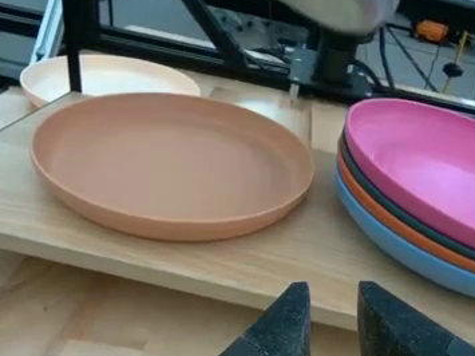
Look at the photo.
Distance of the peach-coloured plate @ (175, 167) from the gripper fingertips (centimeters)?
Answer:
Looks like 23.0 centimeters.
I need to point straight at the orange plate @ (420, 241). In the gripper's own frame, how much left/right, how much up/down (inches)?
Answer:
It's 2.1 inches right and 1.3 inches down.
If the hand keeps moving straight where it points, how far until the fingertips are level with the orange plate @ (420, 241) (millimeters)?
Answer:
Roughly 111 millimeters.
